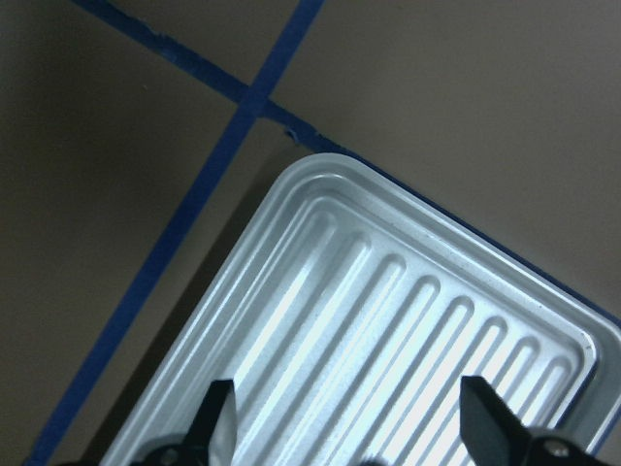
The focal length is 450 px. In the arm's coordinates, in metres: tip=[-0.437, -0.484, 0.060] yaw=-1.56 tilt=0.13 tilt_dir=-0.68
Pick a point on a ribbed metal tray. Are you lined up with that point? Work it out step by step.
Ribbed metal tray: at (352, 303)
Spot straight below the gripper: (327, 351)
Gap right in the picture: about 0.013 m
Gap up in the picture: about 0.023 m
Picture right, in the arm's axes = (cos(yaw), sin(yaw)) = (cos(-1.56), sin(-1.56)) = (0.011, -1.000)
Picture up, in the arm's axes = (-sin(yaw), cos(yaw)) = (1.000, 0.011)
Move = gap right * picture right + gap up * picture up = 0.013 * (0.011, -1.000) + 0.023 * (1.000, 0.011) = (0.023, -0.013) m
New position = tip + move = (-0.437, -0.484) + (0.023, -0.013) = (-0.414, -0.497) m
Length of the move = sqrt(0.023^2 + (-0.013)^2) = 0.026 m
Lined up (within 0.02 m)? 0.026 >= 0.02, so no
